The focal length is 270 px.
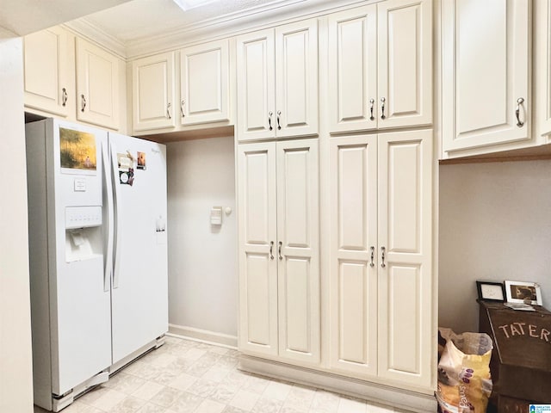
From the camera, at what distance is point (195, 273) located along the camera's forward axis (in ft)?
8.58

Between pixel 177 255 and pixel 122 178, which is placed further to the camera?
pixel 177 255

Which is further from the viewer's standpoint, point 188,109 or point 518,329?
point 188,109

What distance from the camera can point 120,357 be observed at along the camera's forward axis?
1993 mm

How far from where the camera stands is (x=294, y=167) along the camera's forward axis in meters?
1.87

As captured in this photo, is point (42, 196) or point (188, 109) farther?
point (188, 109)

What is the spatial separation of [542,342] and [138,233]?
2.70 meters

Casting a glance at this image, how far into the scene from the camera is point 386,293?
1689 millimetres

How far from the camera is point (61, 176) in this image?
165 cm

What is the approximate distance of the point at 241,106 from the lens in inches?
77.7

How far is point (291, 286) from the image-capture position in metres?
1.89

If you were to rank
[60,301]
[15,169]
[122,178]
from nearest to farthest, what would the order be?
[15,169], [60,301], [122,178]

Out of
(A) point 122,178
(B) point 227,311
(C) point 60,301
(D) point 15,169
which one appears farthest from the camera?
(B) point 227,311

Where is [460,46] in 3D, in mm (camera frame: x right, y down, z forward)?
(999, -869, 1443)

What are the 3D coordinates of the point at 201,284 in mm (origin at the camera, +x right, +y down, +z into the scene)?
(-716, 758, 2594)

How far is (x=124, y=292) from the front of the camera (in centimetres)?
204

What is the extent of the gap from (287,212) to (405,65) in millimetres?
1169

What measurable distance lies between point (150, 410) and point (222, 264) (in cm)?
115

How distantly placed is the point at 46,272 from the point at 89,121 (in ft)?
3.72

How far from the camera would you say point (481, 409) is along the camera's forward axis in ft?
5.05

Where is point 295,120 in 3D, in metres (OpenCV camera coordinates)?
(0.14, -0.60, 1.84)

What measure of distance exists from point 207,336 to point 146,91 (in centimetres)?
229

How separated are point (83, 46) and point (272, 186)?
5.81ft
